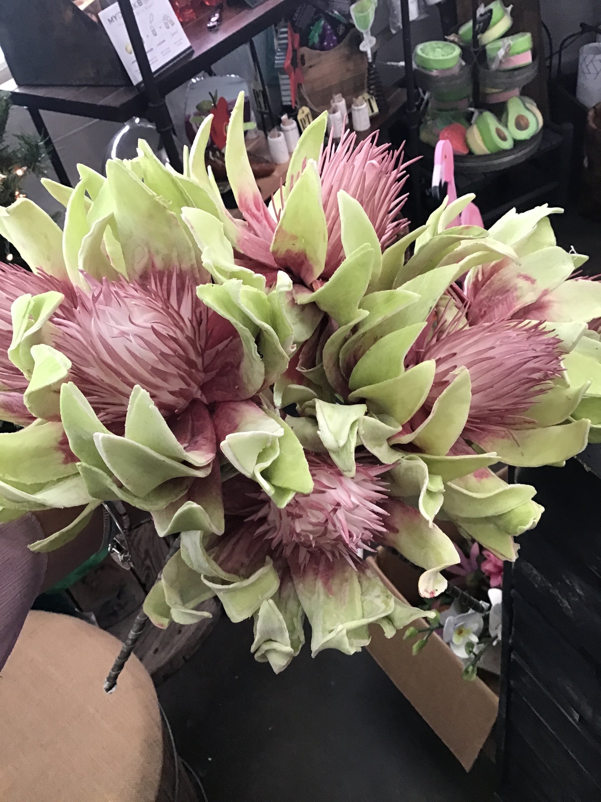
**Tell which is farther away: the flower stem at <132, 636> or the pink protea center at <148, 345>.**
flower stem

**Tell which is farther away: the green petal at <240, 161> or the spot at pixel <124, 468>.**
green petal at <240, 161>

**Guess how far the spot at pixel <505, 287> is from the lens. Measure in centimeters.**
49.6

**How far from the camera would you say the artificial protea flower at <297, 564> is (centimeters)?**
47.4

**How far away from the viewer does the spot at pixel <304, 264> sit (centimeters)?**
45.4

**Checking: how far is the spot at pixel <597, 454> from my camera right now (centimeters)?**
59.1

